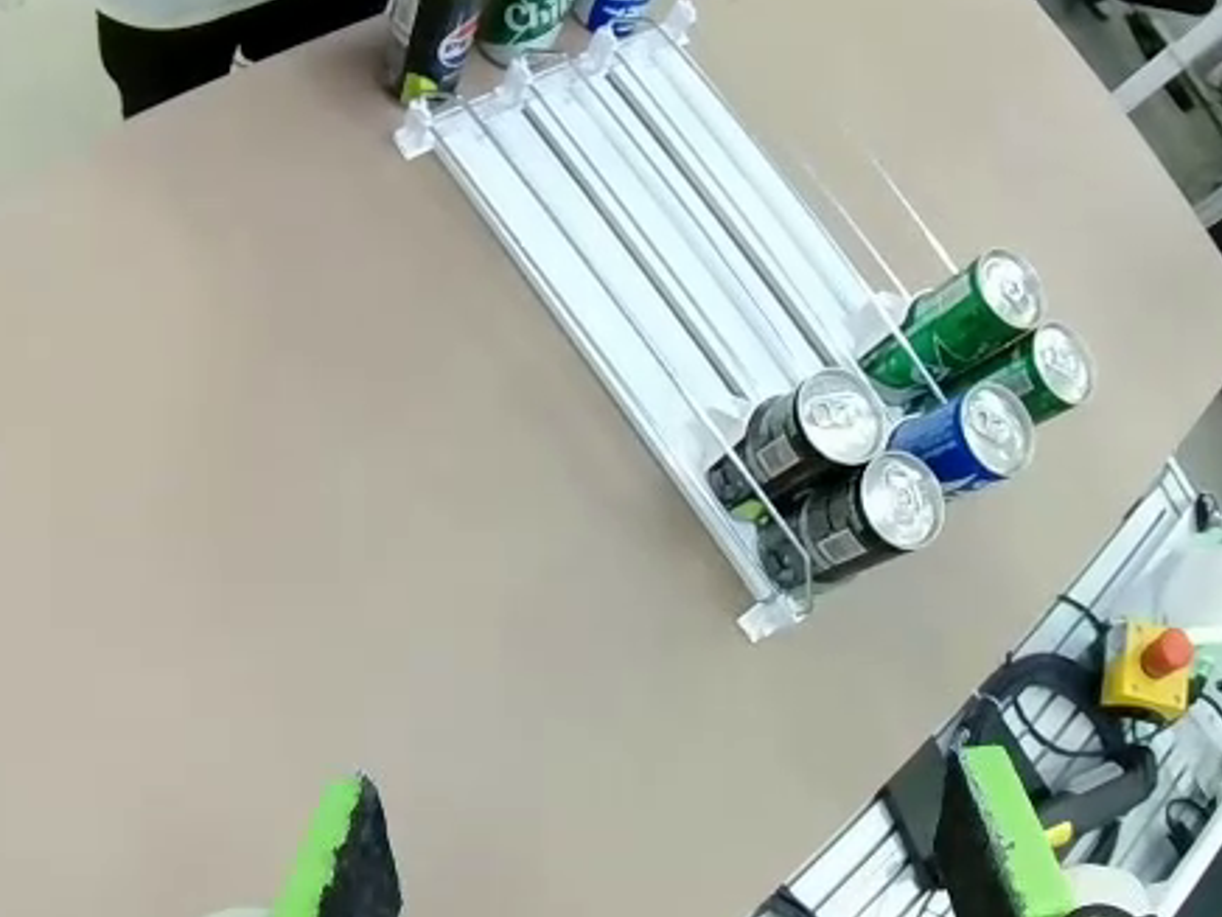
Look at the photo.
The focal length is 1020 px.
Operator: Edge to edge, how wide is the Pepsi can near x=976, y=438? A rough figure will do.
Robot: Best guess: 5 centimeters.
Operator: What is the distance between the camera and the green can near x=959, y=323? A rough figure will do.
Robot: The green can near x=959, y=323 sits about 56 centimeters away.
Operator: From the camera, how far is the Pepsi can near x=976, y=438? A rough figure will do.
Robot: Depth: 51 centimeters.
